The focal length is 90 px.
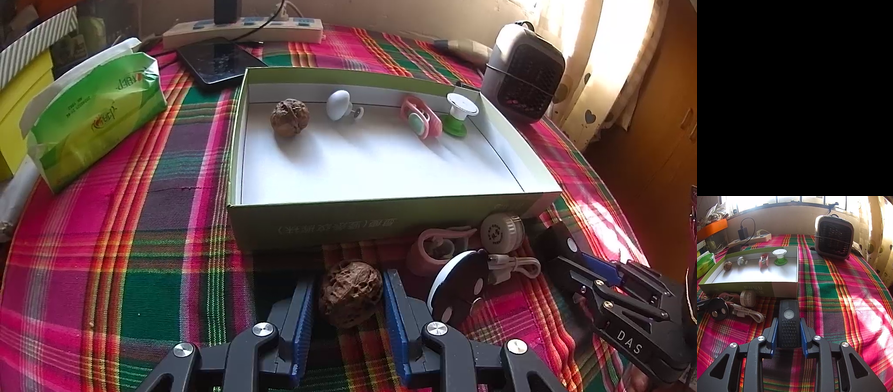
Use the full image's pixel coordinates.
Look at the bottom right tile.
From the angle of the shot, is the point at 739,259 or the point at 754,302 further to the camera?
the point at 739,259

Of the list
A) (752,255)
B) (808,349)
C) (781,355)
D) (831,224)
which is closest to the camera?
(808,349)

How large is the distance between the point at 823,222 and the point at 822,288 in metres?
0.185

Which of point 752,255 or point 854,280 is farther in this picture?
point 752,255

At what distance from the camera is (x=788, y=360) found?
9.1cm

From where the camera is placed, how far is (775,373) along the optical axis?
0.256ft

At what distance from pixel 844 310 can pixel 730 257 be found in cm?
34.1

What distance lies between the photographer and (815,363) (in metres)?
0.086

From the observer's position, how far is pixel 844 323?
0.123 metres

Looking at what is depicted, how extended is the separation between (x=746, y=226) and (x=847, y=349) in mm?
705

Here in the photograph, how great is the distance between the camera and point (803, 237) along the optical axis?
0.414 metres

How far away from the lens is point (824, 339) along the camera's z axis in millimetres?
75

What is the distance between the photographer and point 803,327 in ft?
0.312

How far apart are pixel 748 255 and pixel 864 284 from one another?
12.97 inches

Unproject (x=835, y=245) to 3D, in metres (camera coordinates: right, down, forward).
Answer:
(0.118, -0.137, 0.221)

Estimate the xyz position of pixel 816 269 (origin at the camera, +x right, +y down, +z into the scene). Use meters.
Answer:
(0.050, -0.057, 0.212)

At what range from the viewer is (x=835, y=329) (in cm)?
11.8
